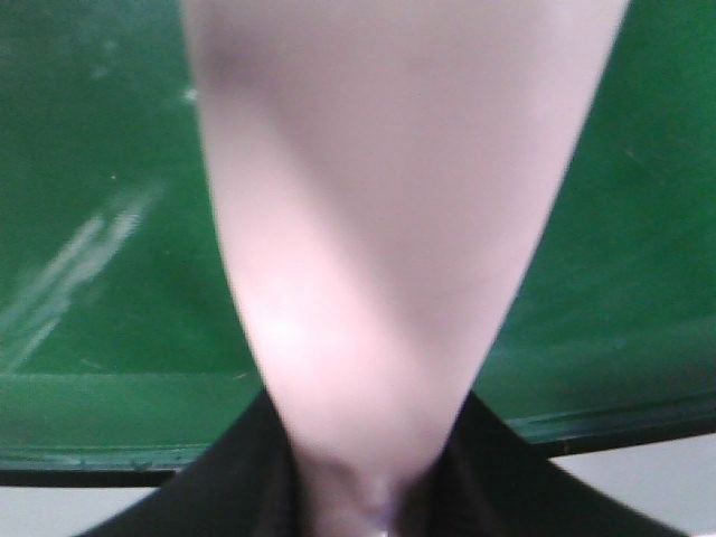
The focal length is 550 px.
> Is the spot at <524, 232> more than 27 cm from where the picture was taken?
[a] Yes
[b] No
[b]
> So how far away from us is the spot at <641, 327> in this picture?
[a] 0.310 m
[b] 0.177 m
[b]
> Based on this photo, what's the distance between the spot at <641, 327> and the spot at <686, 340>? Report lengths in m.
0.017 m
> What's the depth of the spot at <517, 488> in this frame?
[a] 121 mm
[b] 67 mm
[b]
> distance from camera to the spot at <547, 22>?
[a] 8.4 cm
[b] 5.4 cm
[a]
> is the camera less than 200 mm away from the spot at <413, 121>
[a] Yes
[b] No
[a]
